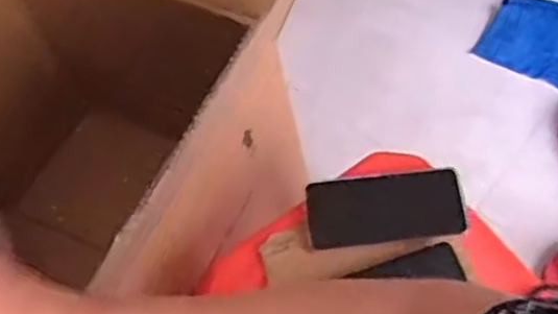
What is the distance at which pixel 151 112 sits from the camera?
121.0 cm

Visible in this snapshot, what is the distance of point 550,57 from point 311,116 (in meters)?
0.476

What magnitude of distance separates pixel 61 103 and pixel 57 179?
134 mm

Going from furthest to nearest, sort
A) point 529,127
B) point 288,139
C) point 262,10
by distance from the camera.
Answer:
1. point 529,127
2. point 288,139
3. point 262,10

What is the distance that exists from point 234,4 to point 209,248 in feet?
0.998

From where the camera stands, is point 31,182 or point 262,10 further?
point 31,182

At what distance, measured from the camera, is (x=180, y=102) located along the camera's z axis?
1194mm

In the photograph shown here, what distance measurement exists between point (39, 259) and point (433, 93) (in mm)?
746

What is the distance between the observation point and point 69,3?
3.554 ft

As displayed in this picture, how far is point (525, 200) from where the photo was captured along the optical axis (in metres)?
1.253

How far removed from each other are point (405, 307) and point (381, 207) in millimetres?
346

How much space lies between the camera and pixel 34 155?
120.0 centimetres

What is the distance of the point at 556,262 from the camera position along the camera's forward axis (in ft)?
3.783

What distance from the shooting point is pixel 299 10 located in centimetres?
157.2

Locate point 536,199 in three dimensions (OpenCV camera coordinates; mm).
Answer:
(460, 76, 1251)

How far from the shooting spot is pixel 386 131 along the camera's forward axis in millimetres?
1329

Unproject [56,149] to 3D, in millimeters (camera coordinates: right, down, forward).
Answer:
(-357, -15, 1215)

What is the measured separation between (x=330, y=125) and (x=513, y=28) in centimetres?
41.2

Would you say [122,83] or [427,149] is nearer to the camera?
[122,83]

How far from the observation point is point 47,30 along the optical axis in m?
1.120

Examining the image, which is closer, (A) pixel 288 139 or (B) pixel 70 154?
(A) pixel 288 139

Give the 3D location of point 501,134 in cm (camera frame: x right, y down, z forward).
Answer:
(41.1, -4.2, 129.4)

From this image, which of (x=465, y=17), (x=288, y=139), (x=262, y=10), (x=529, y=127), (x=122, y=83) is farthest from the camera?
(x=465, y=17)
